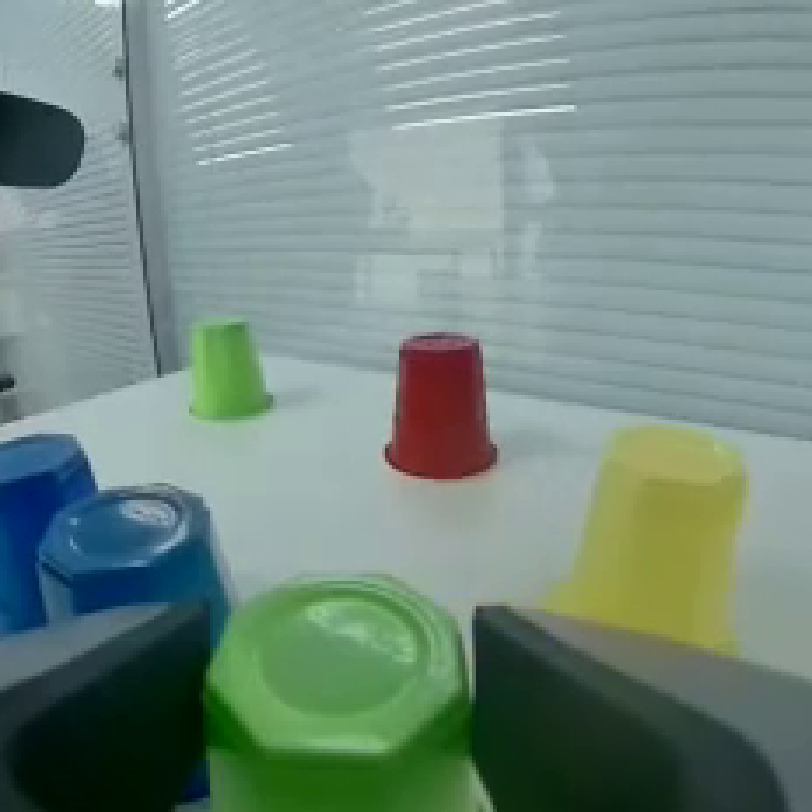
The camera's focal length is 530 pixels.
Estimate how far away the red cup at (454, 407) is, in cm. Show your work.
Physical size ≈ 5.5 cm
Edges: (397, 407), (488, 407)
Size in pixels = 488 - 397 = 91 px
Distance = focal length · physical size / size in pixels = 530 · 5.5 / 91 = 32.0 cm
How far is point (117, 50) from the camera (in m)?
0.756
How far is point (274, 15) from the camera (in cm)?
57.5
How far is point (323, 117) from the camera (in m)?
0.570
